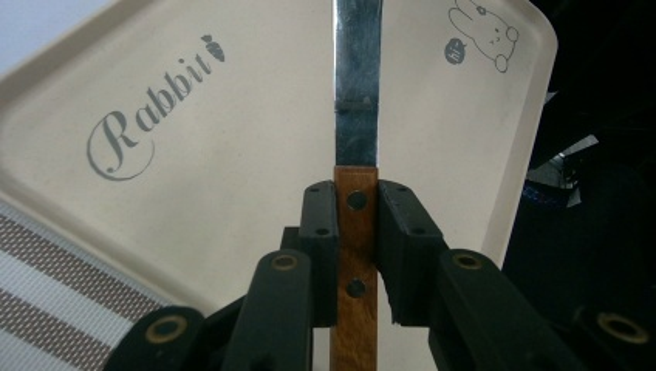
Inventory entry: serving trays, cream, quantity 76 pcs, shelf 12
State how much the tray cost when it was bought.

Can't tell from the photo.

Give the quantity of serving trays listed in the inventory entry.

The listed quantity is 76 pcs.

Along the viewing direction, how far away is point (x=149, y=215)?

The camera is 6.3 in from point (x=149, y=215).

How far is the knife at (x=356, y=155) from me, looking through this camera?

The depth is 3.7 in.

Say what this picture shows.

A black gripper is holding a wooden-handled utensil with a metal blade over a cream tray decorated with a rabbit design.

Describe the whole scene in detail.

A dark robotic gripper with brass-colored rings at its joints holds a flat metal-bladed utensil by its brown wooden handle. Beneath it is a cream tray printed with the word "Rabbit", a small carrot and a cartoon rabbit drawing. A striped brown and white woven surface shows at the lower left, and the area to the right is dark.

